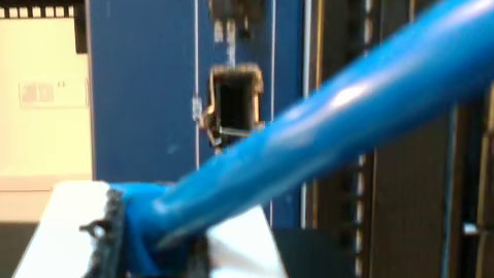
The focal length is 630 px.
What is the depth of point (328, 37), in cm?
12.2
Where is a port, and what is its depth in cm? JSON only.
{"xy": [232, 115], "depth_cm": 13.4}
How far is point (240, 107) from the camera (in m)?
0.133
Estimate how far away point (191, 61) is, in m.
0.132
